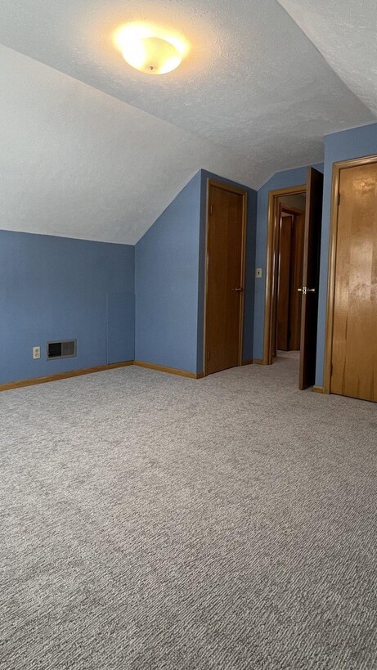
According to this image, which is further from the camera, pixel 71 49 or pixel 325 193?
pixel 325 193

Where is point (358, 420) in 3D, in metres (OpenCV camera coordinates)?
(1.27, 0.63, 3.09)

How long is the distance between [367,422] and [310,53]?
249cm

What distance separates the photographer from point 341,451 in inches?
98.5

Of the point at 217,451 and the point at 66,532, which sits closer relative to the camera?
the point at 66,532

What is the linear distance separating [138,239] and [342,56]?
299 cm

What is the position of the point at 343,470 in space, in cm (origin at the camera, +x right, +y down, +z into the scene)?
(85, 73, 226)

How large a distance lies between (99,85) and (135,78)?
31 centimetres

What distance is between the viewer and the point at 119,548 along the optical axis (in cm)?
155

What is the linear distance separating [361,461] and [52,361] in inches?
116

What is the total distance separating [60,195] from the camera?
345 centimetres

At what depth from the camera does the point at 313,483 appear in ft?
6.89

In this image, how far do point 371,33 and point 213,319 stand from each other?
303 cm

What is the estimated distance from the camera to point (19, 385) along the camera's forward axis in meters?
3.75

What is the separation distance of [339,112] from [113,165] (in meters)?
1.93

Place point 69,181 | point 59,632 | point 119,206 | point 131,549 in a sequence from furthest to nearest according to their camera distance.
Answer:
1. point 119,206
2. point 69,181
3. point 131,549
4. point 59,632

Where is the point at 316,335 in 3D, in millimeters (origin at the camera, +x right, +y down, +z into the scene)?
(1252, -14, 3966)

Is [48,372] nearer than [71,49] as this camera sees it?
No

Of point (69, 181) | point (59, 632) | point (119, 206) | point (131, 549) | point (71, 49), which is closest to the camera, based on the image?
point (59, 632)

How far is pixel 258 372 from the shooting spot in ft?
15.2

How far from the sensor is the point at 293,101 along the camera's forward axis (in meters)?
2.84

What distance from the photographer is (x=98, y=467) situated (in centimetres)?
220

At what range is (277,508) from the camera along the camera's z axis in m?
1.87
